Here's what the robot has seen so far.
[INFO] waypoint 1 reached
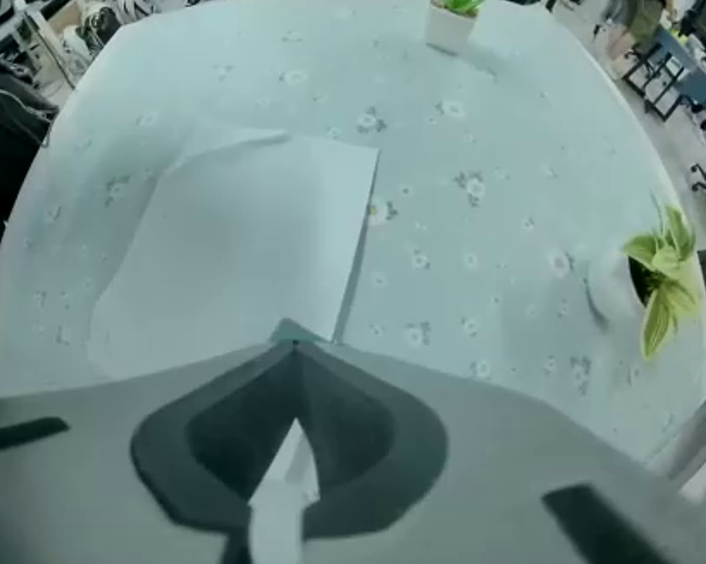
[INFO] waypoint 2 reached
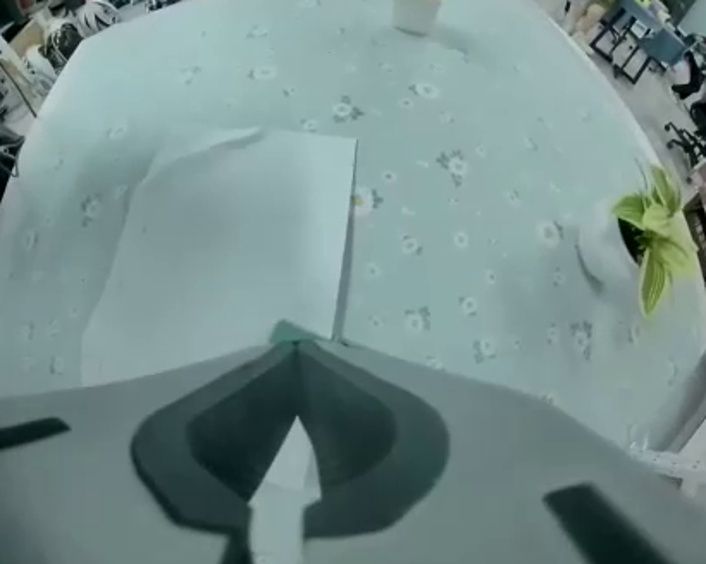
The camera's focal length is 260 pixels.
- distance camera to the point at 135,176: 142 mm
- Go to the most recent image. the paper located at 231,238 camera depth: 145 mm
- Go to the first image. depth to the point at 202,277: 145 mm
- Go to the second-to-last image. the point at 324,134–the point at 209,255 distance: 123 mm
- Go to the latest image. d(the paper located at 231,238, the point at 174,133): 110 mm
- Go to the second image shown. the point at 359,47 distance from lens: 185 mm
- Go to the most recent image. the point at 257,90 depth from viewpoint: 165 mm
